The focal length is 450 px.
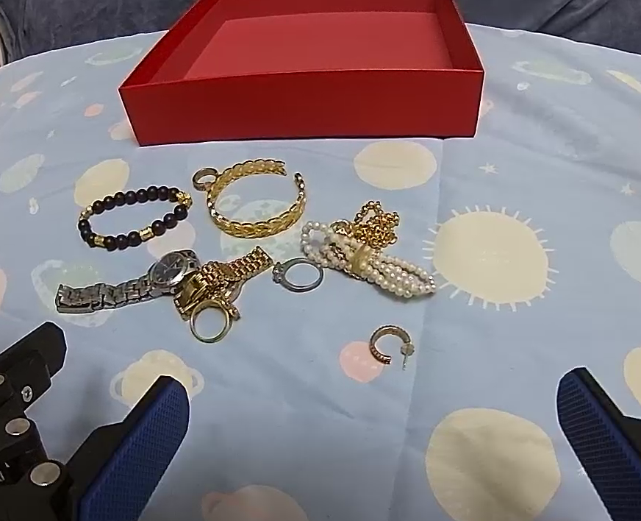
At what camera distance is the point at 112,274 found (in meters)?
0.23

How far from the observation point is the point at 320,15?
43.4 cm

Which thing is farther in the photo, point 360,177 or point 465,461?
point 360,177

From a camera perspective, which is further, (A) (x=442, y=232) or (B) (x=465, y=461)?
(A) (x=442, y=232)

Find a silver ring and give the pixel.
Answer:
(299, 274)

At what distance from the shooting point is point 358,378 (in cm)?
18.6

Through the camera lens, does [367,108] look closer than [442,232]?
No

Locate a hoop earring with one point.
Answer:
(389,344)

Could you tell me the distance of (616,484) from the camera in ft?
0.23

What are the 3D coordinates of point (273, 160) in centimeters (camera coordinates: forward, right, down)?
(27.0, -2.9, -6.1)

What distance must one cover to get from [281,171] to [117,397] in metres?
0.16

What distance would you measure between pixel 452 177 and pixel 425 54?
16.7 cm

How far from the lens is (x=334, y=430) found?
0.564ft

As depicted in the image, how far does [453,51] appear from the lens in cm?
33.5

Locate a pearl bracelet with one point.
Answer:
(369, 262)

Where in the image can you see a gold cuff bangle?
(259, 203)

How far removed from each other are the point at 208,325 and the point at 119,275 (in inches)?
2.65

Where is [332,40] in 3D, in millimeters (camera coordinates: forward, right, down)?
(393, 8, -208)

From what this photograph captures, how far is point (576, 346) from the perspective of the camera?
18.0 centimetres

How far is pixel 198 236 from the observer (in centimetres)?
24.7

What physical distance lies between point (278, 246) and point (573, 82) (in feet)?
0.93

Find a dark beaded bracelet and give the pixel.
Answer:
(134, 218)

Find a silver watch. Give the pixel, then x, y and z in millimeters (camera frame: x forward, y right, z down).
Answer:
(127, 290), at (225, -103, 16)
